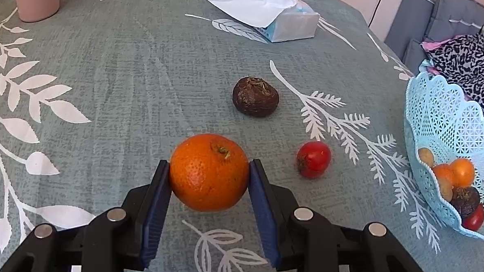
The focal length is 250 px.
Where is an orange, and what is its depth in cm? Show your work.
Pixel: (208, 167)
Edge pixels: (169, 172), (248, 172)
Apparent size = 248 - 169 = 79 px
True size ~ 3.6 cm
Distance from the camera = focal length * true size / apparent size = 250 * 3.6 / 79 = 11.4 cm
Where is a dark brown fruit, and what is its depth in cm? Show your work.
Pixel: (254, 97)
Edge pixels: (233, 89), (277, 104)
Apparent size = sqrt((277 - 233)**2 + (104 - 89)**2) = 46 px
True size ~ 4.0 cm
Distance from the camera = focal length * true size / apparent size = 250 * 4.0 / 46 = 21.7 cm
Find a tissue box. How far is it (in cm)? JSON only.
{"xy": [297, 21], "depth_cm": 30.3}
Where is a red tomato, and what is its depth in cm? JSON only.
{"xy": [313, 158], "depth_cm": 16.2}
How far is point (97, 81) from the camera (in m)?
0.206
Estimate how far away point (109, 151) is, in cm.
16.2
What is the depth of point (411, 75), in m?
0.340
